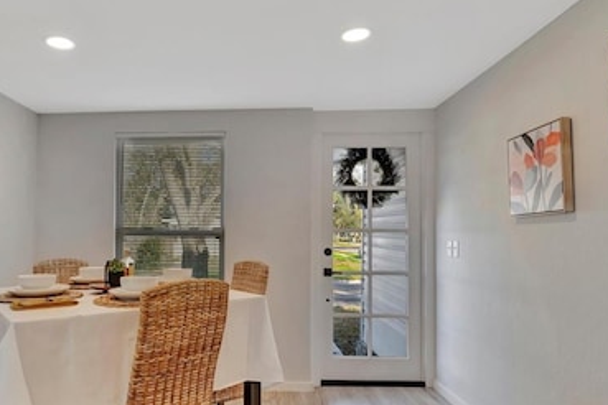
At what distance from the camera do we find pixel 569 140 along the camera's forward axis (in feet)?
7.21

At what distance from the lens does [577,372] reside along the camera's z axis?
2.07 meters

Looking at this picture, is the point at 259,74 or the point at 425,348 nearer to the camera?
the point at 259,74

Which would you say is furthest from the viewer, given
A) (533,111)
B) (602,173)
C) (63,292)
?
(533,111)

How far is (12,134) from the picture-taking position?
9.49 feet

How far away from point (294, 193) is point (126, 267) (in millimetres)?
1732

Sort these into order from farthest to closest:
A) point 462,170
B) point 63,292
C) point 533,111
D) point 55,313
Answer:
point 462,170 > point 533,111 > point 63,292 > point 55,313

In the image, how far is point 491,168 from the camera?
2.86 metres

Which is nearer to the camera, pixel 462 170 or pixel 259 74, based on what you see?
pixel 259 74

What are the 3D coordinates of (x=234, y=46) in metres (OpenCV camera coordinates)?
(-0.41, -0.85, 2.31)

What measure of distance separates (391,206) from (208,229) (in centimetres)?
156

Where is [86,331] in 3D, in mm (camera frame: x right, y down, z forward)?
(-764, 452, 1291)

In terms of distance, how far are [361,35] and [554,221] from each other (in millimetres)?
1343

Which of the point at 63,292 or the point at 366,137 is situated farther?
the point at 366,137

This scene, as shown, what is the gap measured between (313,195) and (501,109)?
1.43 meters

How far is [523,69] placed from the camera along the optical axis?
2.57 metres

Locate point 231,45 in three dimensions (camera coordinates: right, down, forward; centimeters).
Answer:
(-42, -86, 228)

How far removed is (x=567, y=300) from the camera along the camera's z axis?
216cm

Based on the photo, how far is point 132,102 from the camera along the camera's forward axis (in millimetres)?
3145

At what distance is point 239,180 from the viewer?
342 centimetres

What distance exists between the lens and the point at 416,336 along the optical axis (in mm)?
3574

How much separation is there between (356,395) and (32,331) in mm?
2652

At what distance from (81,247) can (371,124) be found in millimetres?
2704
